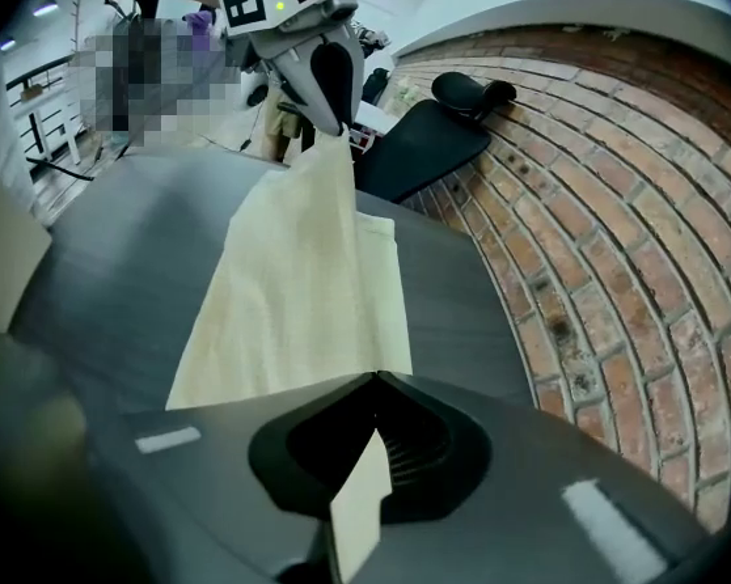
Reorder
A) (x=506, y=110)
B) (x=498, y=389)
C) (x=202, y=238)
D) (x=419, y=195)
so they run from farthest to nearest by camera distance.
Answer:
(x=419, y=195)
(x=506, y=110)
(x=498, y=389)
(x=202, y=238)

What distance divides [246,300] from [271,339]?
4.6 cm

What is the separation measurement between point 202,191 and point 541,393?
626mm

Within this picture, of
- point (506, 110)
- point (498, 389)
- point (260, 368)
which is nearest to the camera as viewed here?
point (260, 368)

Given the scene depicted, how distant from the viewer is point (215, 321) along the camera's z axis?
155 mm

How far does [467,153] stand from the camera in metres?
0.37

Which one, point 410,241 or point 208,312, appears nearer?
point 208,312

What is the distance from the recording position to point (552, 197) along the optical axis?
0.889 feet

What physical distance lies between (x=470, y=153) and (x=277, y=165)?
1.382ft

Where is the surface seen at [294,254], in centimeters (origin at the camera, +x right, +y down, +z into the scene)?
(-8.6, -4.4, 22.7)

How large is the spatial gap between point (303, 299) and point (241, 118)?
3.10m

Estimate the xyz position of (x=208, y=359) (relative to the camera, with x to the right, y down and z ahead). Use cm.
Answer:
(-13.0, 5.8, 13.9)

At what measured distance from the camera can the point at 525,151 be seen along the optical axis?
319mm

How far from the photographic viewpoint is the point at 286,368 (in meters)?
0.16

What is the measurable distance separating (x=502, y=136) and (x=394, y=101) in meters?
1.16

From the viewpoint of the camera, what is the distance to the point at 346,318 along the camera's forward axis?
8.27 inches

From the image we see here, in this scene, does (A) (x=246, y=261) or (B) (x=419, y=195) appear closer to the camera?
(A) (x=246, y=261)

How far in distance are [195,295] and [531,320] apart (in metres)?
0.50

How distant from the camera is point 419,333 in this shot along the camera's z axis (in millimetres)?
245

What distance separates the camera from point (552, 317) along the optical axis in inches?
10.41

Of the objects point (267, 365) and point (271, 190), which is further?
point (271, 190)

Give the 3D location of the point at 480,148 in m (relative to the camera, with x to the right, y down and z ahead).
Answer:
(0.261, -0.326, 0.342)

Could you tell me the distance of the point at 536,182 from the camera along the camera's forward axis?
30.3cm
